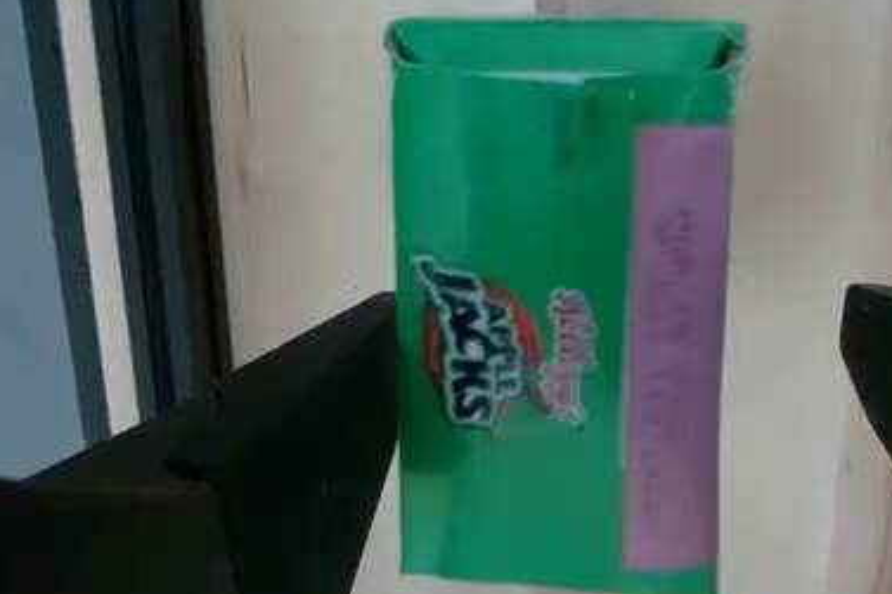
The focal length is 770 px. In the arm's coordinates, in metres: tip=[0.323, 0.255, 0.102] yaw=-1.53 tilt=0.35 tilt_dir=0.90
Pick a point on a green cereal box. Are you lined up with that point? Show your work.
Green cereal box: pixel (566, 375)
Spot straight below the gripper: (624, 325)
Error right in the image ≈ -0.001 m
Error up in the image ≈ 0.002 m
Image right, in the arm's axes = (cos(yaw), sin(yaw)) = (cos(-1.53), sin(-1.53)) = (0.041, -0.999)
Image up, in the arm's axes = (-sin(yaw), cos(yaw)) = (0.999, 0.041)
Move = error right * image right + error up * image up = -0.001 * (0.041, -0.999) + 0.002 * (0.999, 0.041) = (0.002, 0.001) m
Goal = tip + move = (0.323, 0.255) + (0.002, 0.001) = (0.325, 0.256) m
Length of the move = sqrt(0.002^2 + 0.001^2) = 0.002 m
Lined up (within 0.02 m)? 0.002 < 0.02, so yes
